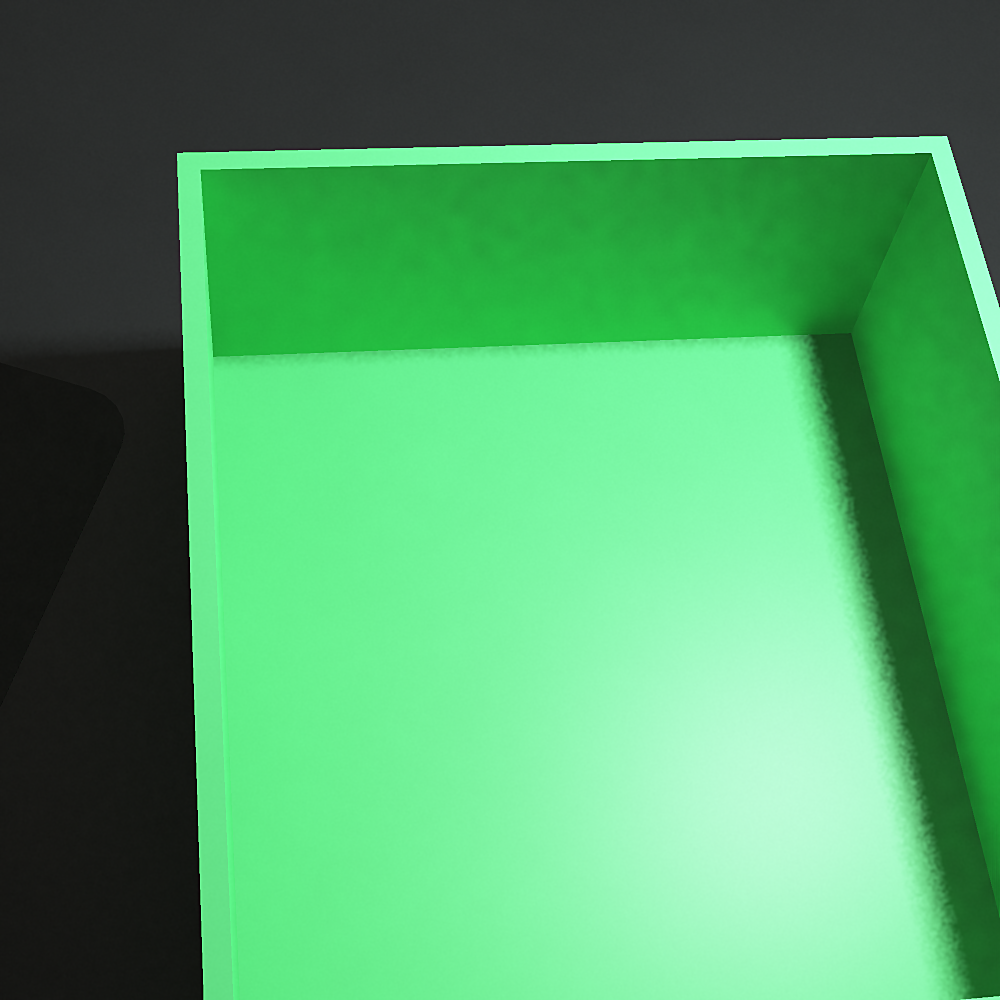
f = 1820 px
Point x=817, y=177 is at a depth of 51.2 centimetres.
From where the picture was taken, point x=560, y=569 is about 52.8 centimetres away.
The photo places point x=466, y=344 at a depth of 56.3 centimetres.
